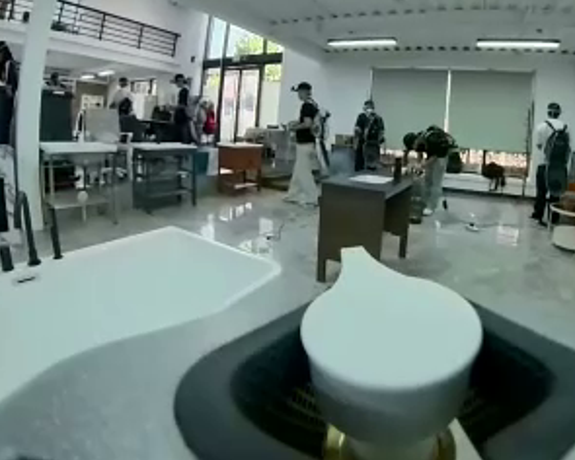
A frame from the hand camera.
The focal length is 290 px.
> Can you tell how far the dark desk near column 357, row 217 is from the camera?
~1.92 meters
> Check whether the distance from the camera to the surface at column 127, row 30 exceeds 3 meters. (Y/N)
Y
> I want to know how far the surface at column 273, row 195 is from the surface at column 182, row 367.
~4.10 meters
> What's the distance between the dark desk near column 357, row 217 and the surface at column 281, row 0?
~3.52 meters
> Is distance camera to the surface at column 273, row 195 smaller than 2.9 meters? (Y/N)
N
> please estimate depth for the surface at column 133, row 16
~5.08 meters
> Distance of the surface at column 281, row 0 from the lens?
~3.45 meters
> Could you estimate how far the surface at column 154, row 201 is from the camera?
~4.16 meters
